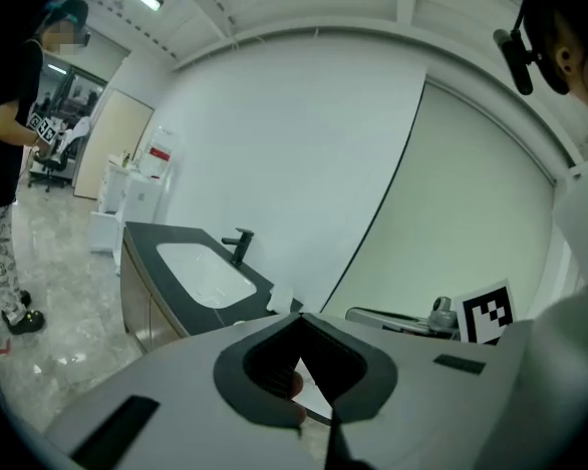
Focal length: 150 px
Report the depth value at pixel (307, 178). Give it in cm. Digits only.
69.8
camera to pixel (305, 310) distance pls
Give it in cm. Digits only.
66.4
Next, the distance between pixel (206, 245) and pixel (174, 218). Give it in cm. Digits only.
58.8
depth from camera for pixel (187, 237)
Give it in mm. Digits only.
724
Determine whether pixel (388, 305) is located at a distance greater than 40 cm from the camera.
yes
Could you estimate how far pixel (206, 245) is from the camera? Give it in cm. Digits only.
76.5
